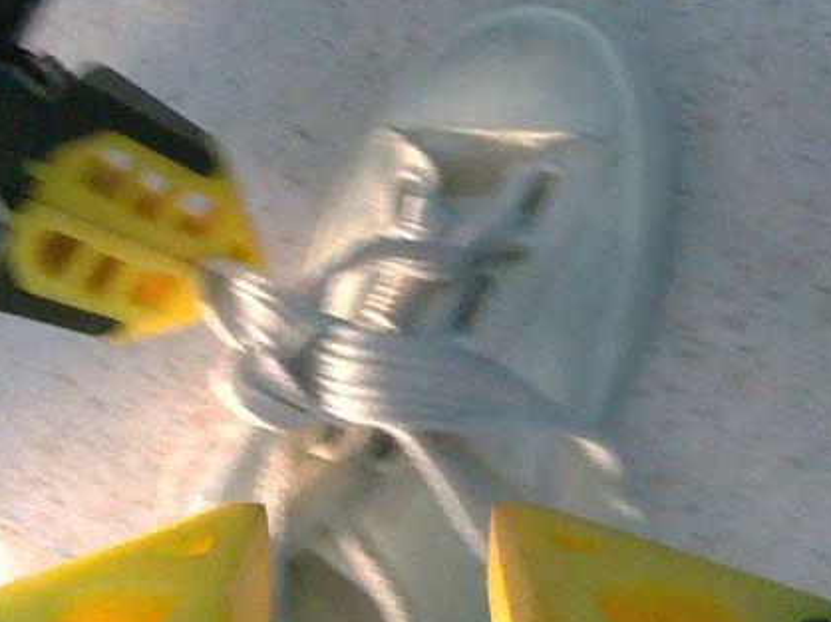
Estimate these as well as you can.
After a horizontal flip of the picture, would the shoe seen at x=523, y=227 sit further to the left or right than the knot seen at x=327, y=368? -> left
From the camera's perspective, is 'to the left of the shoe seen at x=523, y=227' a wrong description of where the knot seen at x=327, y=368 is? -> no
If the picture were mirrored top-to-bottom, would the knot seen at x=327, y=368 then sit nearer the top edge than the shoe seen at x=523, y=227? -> yes
